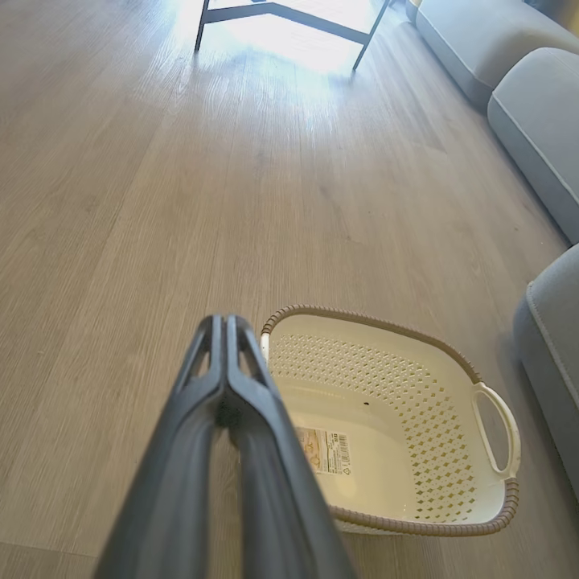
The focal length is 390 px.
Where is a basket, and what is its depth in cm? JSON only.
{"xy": [380, 388], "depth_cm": 58.0}
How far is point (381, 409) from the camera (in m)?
0.59
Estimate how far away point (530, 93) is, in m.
1.35
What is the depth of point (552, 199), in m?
1.17
